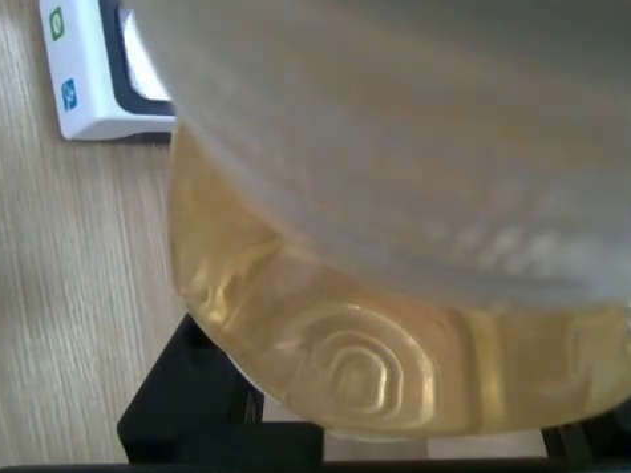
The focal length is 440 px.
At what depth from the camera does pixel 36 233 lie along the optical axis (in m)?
0.252

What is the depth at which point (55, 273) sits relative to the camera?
0.257 meters

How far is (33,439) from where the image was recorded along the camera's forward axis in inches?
9.57

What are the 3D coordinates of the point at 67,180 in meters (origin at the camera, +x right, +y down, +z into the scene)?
(-0.145, -0.033, 0.265)

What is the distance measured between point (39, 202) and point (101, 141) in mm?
53

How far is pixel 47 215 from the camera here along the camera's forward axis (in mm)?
256

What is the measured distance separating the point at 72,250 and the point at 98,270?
0.062ft

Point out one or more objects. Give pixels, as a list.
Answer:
- scanner (89, 72)

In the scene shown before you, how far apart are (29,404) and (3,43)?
0.197 m

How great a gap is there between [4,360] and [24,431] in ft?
0.129

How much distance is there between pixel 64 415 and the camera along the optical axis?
25.4 centimetres

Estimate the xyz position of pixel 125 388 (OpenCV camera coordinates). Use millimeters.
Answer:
(-118, 95, 279)

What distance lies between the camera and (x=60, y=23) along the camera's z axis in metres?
0.241

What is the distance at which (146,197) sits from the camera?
0.299 m

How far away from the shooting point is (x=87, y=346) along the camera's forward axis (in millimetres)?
266
